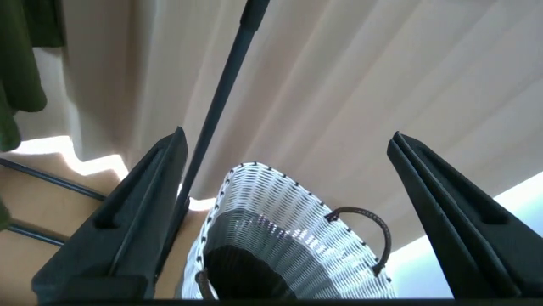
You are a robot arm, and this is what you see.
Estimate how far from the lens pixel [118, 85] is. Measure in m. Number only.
0.696

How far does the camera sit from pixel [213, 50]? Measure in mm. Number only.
613

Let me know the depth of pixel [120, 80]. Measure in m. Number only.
0.684

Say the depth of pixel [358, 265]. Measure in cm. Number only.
56.4

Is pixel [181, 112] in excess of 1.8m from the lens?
No

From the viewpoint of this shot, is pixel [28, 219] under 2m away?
Yes

